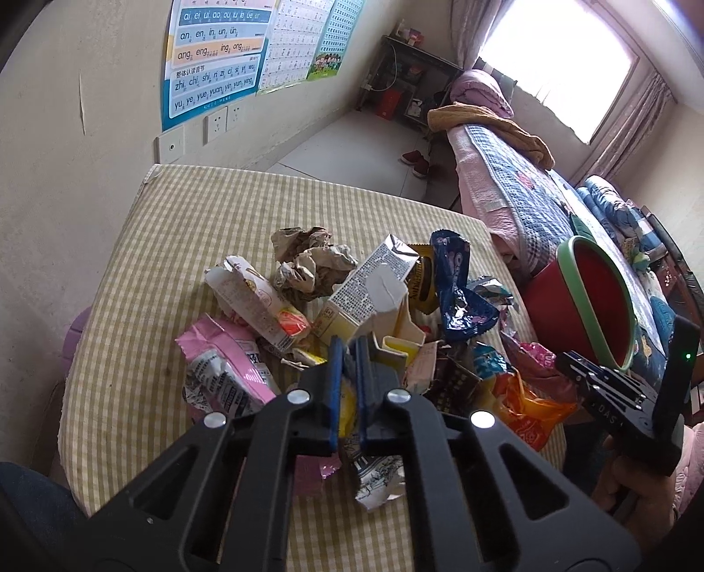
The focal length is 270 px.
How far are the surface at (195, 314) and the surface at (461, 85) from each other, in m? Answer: It comes to 2.179 m.
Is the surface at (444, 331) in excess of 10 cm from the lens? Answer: Yes.
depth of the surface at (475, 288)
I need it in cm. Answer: Around 27.4 cm.
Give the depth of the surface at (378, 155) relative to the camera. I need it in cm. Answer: It's roughly 151.8 cm from the lens.
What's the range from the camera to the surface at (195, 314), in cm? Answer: Roughly 20.2 cm.
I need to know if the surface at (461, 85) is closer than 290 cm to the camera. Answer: Yes.
